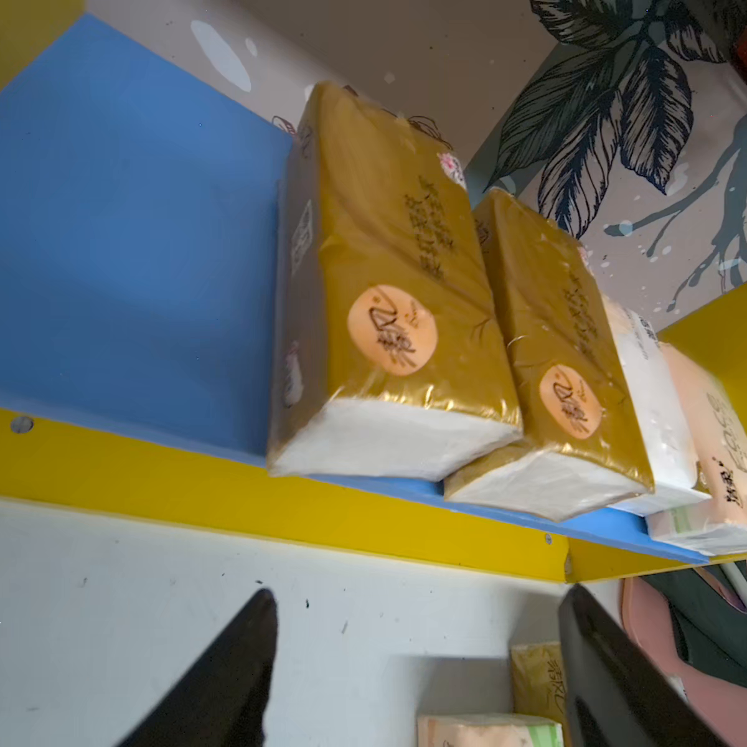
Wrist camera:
Sweeping sideways from the photo's centre, which direction gets you to the soft gold foil tissue pack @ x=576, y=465 before you hit the edge, right or left?
1. right 2. left
Answer:
1. right
Which side of the soft gold foil tissue pack do I nudge, left or right, so it ends up farther from the middle of the image?
1. right 2. left
Answer:
2. left
